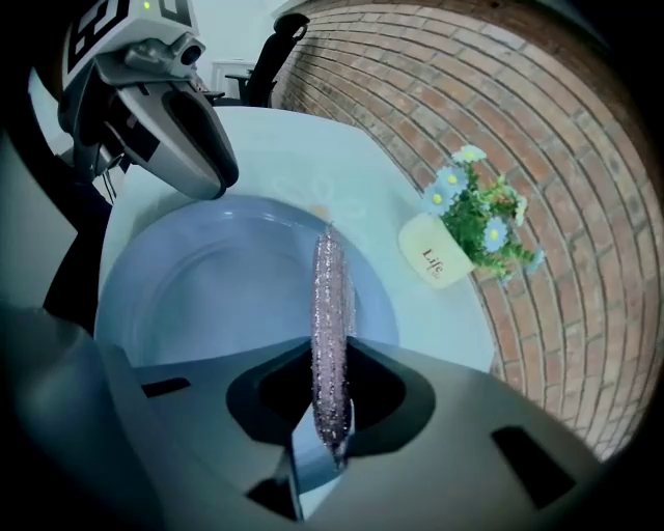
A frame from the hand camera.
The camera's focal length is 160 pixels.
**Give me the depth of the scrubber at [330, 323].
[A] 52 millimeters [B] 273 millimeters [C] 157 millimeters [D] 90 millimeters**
D

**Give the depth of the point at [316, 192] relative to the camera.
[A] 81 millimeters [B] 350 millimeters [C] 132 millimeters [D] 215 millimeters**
D

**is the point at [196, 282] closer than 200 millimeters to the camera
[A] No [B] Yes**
B

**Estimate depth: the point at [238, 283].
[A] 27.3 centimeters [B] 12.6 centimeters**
B

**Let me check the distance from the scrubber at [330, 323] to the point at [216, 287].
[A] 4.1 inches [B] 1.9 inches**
A

